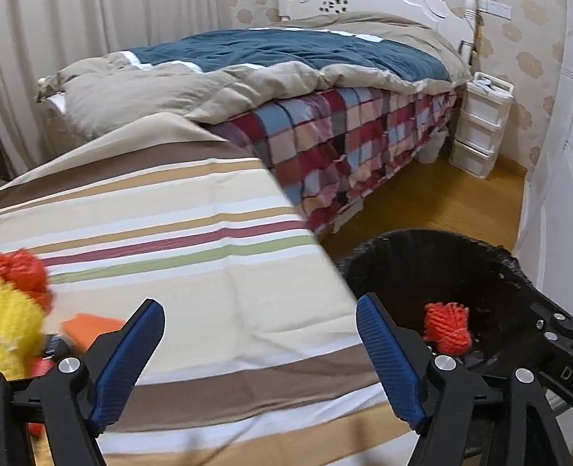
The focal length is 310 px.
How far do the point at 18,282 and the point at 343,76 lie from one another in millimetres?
698

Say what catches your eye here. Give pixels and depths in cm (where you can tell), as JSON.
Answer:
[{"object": "striped tablecloth", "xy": [180, 246], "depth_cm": 23.4}, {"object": "red foam net", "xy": [15, 269]}]

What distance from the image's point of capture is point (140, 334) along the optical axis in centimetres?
9.0

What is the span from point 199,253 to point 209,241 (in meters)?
0.014

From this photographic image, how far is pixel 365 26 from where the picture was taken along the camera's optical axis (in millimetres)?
1477

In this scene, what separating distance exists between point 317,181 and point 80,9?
6.024ft

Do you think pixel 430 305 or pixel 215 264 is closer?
pixel 215 264

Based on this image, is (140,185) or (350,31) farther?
(350,31)

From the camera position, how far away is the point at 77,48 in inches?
51.14

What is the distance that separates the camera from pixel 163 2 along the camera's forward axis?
5.165 ft

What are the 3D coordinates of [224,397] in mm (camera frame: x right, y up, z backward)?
(-32, -89, -147)

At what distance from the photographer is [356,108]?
0.727 metres

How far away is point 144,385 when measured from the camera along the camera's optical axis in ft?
0.483

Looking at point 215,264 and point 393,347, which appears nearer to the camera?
point 393,347

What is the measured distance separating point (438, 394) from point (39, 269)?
0.252 m

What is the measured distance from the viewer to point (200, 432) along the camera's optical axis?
130mm

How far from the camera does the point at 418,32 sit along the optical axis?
4.382 feet

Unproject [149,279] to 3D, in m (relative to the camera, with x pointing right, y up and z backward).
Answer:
(-0.099, -0.035, -0.207)
